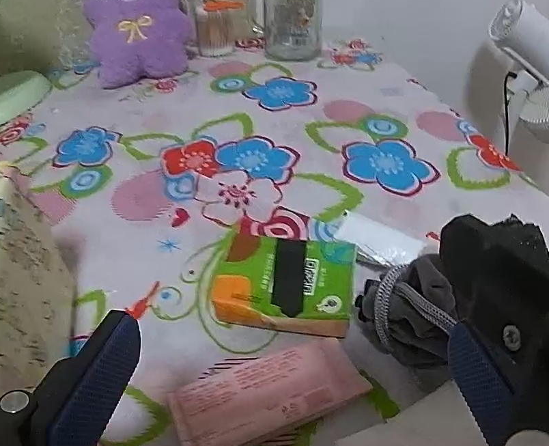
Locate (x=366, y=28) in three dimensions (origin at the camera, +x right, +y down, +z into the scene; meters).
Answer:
(0.160, -0.340, 0.668)

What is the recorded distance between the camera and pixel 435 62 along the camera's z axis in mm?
738

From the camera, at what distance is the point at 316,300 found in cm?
21.2

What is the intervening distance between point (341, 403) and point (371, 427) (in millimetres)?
21

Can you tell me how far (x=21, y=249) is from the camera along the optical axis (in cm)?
17.1

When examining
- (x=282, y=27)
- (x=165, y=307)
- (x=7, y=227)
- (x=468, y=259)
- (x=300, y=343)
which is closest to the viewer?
(x=468, y=259)

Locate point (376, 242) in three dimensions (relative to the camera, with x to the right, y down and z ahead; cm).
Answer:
(6.1, 1.2, 24.5)

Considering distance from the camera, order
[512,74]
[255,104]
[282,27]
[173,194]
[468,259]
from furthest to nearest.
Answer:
[512,74], [282,27], [255,104], [173,194], [468,259]

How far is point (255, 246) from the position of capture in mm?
240

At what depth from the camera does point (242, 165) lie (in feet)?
1.141

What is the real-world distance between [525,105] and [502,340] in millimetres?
764

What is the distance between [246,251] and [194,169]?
0.135m

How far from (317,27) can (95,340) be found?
1.707 ft

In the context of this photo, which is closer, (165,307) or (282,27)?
(165,307)

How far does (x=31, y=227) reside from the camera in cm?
19.0

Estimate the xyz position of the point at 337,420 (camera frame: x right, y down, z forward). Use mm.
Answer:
(29, 94, 183)

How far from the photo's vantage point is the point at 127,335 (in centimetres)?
10.6

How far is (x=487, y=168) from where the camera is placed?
13.23 inches

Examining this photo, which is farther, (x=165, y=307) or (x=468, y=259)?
(x=165, y=307)

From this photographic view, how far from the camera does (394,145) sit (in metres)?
0.366

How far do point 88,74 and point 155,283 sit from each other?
0.442 m

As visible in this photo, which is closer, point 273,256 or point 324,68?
point 273,256

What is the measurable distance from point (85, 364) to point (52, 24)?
64.6 centimetres
